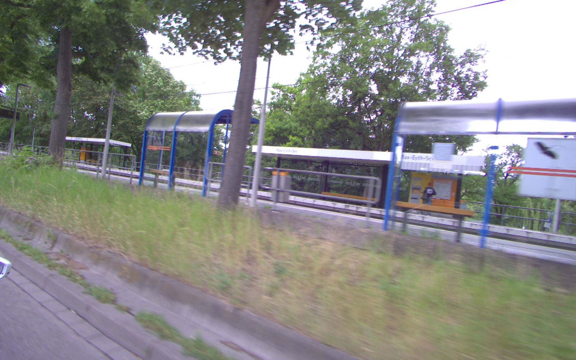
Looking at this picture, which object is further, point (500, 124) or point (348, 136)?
point (348, 136)

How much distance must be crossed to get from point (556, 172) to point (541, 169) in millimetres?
184

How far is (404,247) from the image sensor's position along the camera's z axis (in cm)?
485

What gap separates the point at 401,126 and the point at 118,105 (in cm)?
3601

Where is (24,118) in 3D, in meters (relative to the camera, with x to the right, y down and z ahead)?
(-40.97, -10.37, 45.86)

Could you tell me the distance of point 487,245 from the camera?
4678 mm

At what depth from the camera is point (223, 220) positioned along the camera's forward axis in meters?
4.95

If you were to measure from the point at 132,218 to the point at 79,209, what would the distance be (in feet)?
3.06

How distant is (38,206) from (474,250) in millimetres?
7033

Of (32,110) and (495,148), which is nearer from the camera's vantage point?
(495,148)

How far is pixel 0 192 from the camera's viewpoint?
611 cm

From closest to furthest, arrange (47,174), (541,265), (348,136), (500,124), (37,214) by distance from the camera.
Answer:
(541,265) → (500,124) → (37,214) → (47,174) → (348,136)

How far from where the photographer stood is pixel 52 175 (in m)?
7.07

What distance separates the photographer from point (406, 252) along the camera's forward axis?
483 centimetres

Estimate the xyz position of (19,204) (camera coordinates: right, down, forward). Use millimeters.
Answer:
(-4917, 295, 5396)

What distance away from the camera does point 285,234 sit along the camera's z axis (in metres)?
5.52

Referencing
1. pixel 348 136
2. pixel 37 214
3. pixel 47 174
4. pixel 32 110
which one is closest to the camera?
pixel 37 214

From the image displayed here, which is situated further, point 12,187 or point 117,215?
point 12,187

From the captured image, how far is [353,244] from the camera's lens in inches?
208

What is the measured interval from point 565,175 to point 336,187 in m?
19.8

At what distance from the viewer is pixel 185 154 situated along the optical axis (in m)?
34.0

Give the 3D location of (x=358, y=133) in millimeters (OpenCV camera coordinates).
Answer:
(4842, -3669, 20711)

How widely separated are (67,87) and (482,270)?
12.1 m
